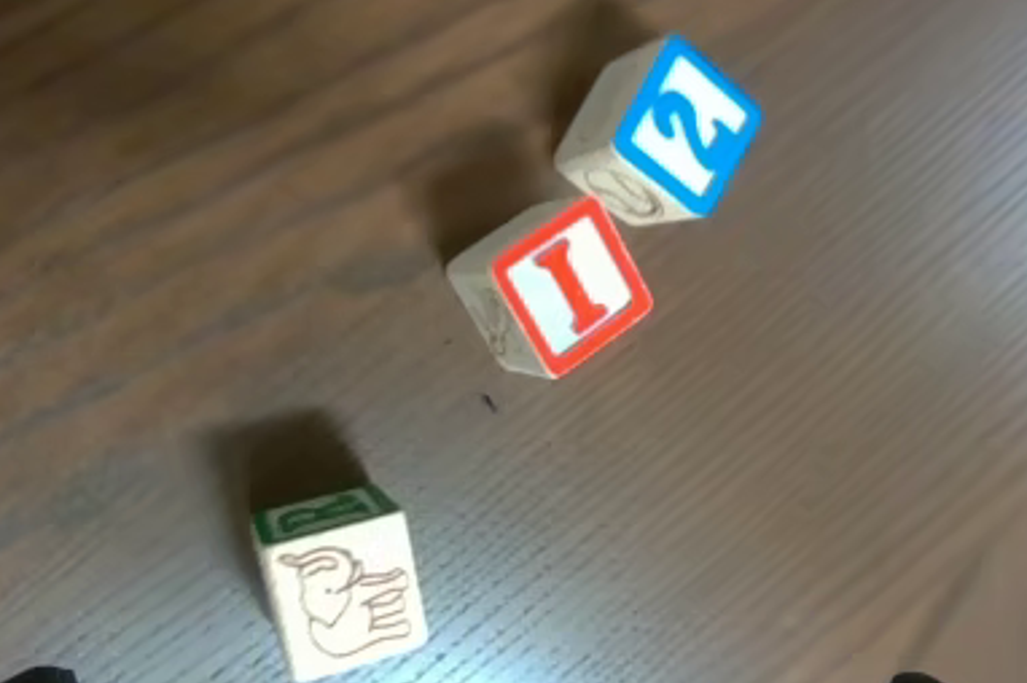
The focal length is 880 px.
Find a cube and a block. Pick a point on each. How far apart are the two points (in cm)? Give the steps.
Cube: at (332, 539), depth ≈ 17.6 cm
Block: at (665, 125), depth ≈ 19.0 cm
Offset across the image ≈ 11.3 cm
Depth offset = 19.0 − 17.6 = 1.4 cm
Straight-line distance = √(offset across the image² + depth offset²) = √(11.3² + 1.4²) = 11.4 cm
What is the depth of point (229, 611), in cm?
20.1
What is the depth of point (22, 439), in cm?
18.2
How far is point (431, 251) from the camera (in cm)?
20.7
